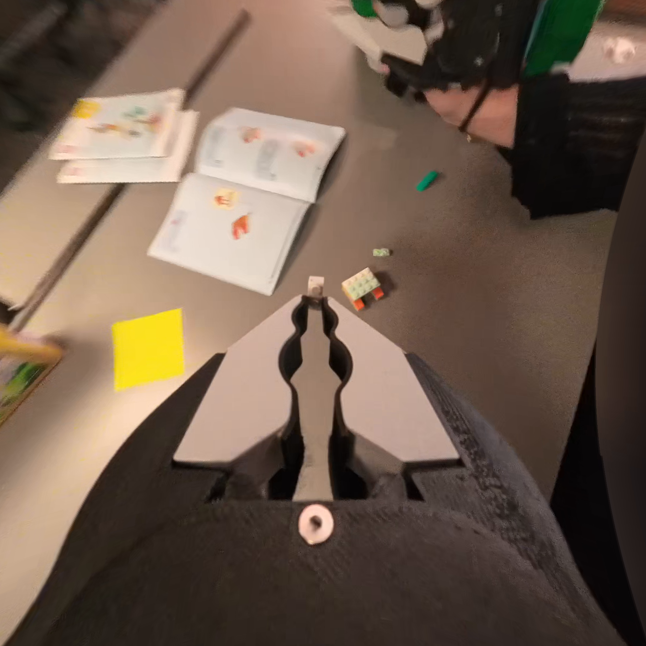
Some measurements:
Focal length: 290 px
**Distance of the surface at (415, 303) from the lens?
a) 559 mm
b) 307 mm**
b) 307 mm

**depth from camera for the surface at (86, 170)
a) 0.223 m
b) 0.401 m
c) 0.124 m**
b) 0.401 m

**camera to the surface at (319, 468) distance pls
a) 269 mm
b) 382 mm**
a) 269 mm

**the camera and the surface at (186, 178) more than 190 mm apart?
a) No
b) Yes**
b) Yes

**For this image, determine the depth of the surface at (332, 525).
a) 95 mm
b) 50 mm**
b) 50 mm

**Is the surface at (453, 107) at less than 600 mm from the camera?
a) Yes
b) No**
a) Yes

